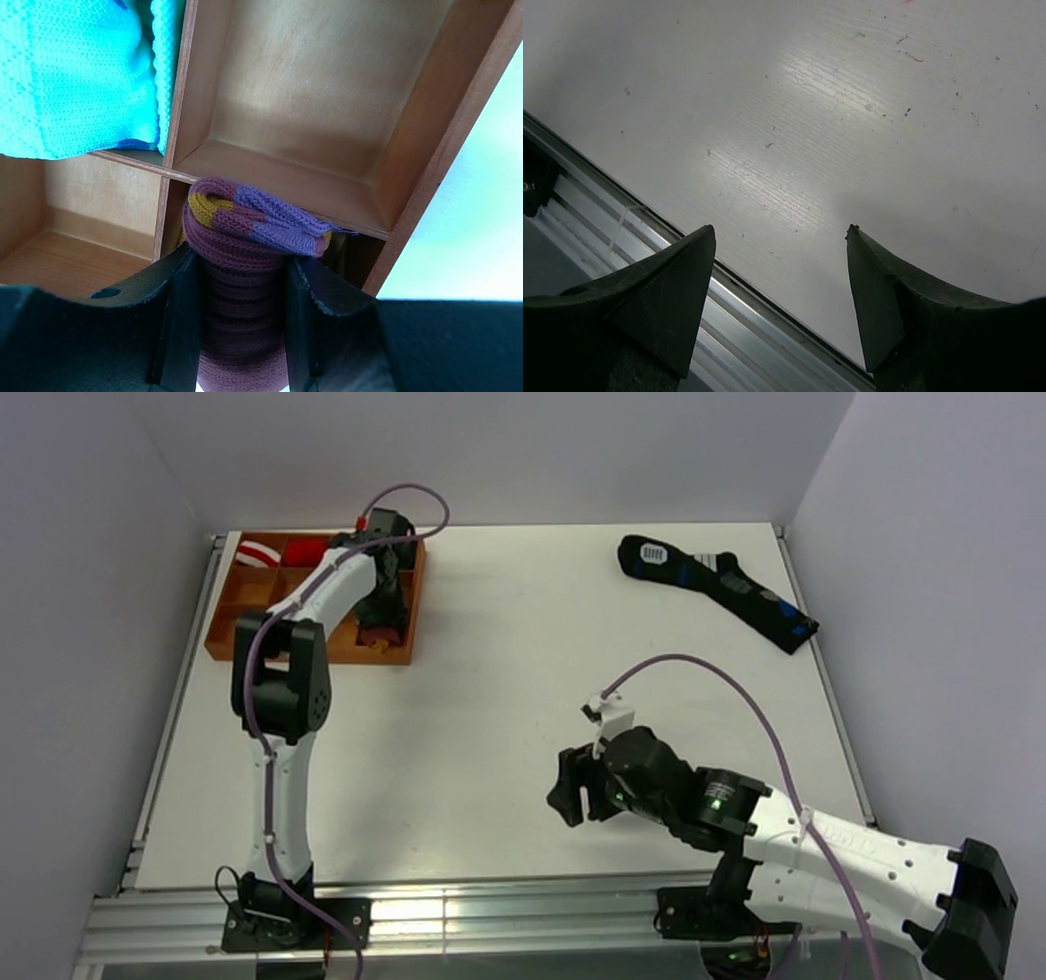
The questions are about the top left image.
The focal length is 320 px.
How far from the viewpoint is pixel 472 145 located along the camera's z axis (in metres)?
0.141

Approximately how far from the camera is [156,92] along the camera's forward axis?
10.8cm

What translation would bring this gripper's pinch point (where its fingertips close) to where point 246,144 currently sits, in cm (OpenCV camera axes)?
(-0.1, -4.3, 0.6)

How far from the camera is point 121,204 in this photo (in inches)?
7.10

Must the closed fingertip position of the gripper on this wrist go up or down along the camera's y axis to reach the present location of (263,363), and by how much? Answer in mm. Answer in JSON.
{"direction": "down", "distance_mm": 43}

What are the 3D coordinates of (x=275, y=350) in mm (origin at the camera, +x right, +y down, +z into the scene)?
(6, 57, 120)

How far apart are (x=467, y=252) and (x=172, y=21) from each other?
0.559 ft

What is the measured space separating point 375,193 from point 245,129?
0.219ft

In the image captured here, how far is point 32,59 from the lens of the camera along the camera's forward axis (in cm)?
8.3

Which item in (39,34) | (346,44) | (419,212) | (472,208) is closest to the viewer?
(39,34)

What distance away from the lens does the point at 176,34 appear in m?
0.098

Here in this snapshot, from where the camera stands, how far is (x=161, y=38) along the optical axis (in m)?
0.095

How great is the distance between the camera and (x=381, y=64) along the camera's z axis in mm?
132

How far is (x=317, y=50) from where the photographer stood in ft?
0.436

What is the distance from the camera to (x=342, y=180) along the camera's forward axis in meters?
0.150

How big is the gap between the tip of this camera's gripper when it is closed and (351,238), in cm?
5.1

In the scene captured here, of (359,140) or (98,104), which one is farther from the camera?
(359,140)

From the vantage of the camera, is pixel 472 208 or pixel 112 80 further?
pixel 472 208

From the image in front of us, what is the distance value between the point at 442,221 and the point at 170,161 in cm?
13.3

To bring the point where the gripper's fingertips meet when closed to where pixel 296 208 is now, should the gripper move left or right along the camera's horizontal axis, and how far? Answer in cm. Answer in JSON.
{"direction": "right", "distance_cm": 1.8}

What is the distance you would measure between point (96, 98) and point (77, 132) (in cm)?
1.3

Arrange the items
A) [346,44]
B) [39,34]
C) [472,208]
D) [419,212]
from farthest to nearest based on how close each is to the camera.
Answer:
[472,208] → [346,44] → [419,212] → [39,34]

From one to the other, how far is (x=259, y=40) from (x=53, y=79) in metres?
0.081

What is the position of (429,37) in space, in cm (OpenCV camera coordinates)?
(6.7, -6.4, 12.5)

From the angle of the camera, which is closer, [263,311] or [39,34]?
[39,34]

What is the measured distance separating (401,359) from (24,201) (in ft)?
0.654

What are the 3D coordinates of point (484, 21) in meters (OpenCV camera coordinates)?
(0.066, -0.052, 0.092)
